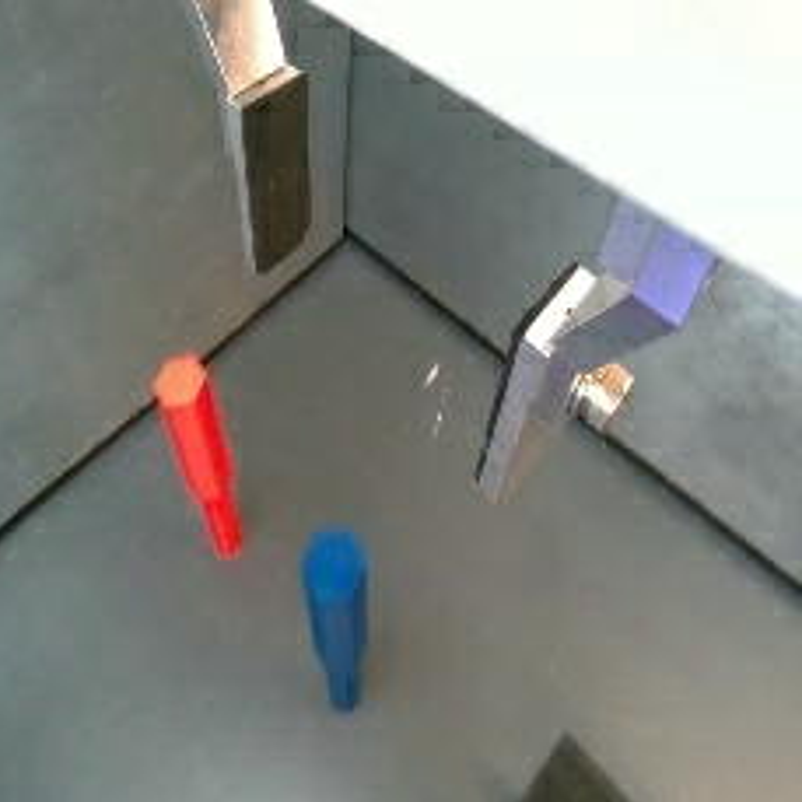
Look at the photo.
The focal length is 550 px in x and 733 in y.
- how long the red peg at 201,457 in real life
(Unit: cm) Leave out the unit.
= 10.3
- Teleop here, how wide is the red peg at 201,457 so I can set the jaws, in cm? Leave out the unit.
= 2.2
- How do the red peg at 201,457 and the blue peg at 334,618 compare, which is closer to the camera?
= blue peg
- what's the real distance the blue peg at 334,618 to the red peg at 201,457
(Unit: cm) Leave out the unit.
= 9.3
